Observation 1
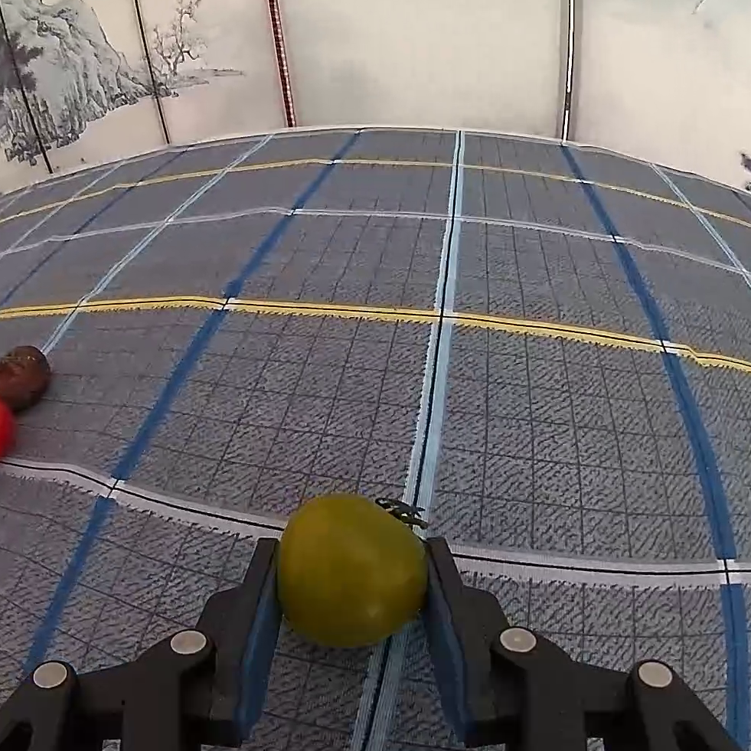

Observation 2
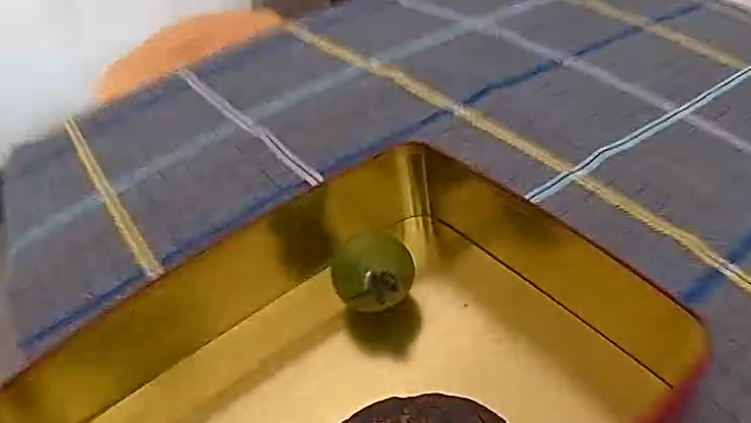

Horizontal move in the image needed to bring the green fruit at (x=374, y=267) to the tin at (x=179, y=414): left.
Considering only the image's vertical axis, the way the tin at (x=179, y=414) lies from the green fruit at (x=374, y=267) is down.
